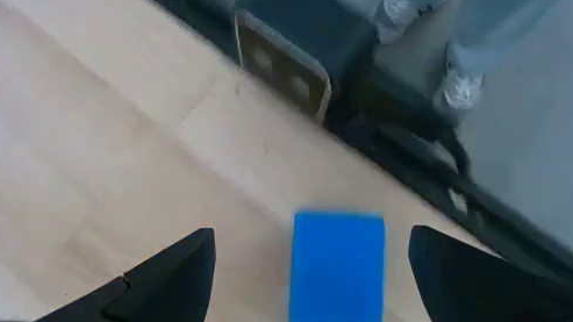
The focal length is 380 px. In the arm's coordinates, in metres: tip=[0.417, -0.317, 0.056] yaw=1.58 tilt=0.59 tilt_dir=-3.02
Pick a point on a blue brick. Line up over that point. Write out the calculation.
Blue brick: at (336, 286)
Where the gripper would land: (309, 243)
Offset right in the image ≈ 0.009 m
Offset up in the image ≈ -0.015 m
Image right, in the arm's axes = (cos(yaw), sin(yaw)) = (cos(1.58), sin(1.58)) = (-0.009, 1.000)
Image up, in the arm's axes = (-sin(yaw), cos(yaw)) = (-1.000, -0.009)
Move = offset right × image right + offset up × image up = 0.009 × (-0.009, 1.000) + (-0.015) × (-1.000, -0.009) = (0.015, 0.009) m
Target = tip + move = (0.417, -0.317) + (0.015, 0.009) = (0.432, -0.308) m
Length of the move = √(0.015² + 0.009²) = 0.017 m
Lined up before moving (within 0.02 m)? 0.017 < 0.02, so yes
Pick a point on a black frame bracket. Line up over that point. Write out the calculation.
Black frame bracket: at (295, 55)
Where the gripper would land: (309, 243)
Offset right in the image ≈ -0.002 m
Offset up in the image ≈ 0.062 m
Image right, in the arm's axes = (cos(yaw), sin(yaw)) = (cos(1.58), sin(1.58)) = (-0.009, 1.000)
Image up, in the arm's axes = (-sin(yaw), cos(yaw)) = (-1.000, -0.009)
Move = offset right × image right + offset up × image up = -0.002 × (-0.009, 1.000) + 0.062 × (-1.000, -0.009) = (-0.062, -0.003) m
Target = tip + move = (0.417, -0.317) + (-0.062, -0.003) = (0.355, -0.320) m
Length of the move = √((-0.062)² + (-0.003)²) = 0.062 m
Lined up before moving (within 0.02 m)? 0.062 ≥ 0.02, so no
